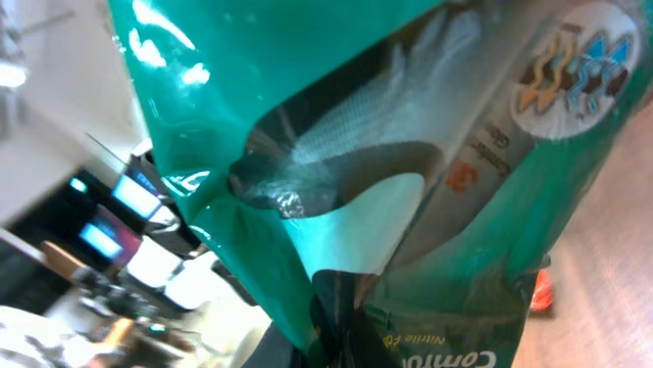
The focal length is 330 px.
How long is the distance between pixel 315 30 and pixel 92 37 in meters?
3.208

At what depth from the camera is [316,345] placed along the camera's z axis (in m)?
0.069

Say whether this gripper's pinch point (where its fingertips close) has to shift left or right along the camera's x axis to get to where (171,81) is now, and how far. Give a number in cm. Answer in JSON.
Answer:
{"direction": "left", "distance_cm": 2.8}

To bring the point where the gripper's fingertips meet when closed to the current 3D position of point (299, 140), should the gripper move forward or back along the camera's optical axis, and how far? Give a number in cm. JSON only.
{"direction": "back", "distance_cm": 2.8}

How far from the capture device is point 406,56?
2.48 inches

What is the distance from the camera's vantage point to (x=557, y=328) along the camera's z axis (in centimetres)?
22.7

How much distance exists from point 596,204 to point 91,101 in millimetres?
3337

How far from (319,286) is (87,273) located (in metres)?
1.385

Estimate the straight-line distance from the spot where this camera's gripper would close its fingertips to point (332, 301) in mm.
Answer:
23

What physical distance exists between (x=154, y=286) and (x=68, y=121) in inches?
121.32

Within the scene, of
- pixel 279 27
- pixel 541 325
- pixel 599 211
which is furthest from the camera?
pixel 599 211

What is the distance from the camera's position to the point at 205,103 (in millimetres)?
63

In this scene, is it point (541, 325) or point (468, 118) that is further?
point (541, 325)

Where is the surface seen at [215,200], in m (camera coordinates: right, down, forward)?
(-0.024, 0.004, 0.073)

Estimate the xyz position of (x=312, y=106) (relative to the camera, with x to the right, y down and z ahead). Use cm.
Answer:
(-0.2, -1.5, 6.4)

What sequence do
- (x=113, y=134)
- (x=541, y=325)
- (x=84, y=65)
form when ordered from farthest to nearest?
(x=113, y=134), (x=84, y=65), (x=541, y=325)

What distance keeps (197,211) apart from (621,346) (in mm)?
257

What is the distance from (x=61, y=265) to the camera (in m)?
2.370

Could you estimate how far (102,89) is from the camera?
267.6 centimetres

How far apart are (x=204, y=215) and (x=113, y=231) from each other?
2.570 m

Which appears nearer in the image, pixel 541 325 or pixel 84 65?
pixel 541 325

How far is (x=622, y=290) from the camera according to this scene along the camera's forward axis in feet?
0.702

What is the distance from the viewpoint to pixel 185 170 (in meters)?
0.070

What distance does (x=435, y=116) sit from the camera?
0.070 meters

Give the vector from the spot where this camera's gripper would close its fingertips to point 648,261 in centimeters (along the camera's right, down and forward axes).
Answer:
(21.3, 1.6, 12.0)

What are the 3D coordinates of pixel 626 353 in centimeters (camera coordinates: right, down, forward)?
(17.8, 9.9, 19.3)
